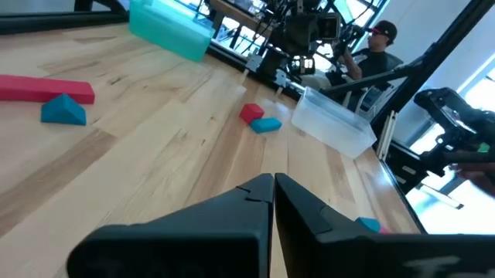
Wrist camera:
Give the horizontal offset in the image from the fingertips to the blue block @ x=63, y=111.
left by 21 centimeters
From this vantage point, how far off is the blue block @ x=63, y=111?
approx. 26 centimeters
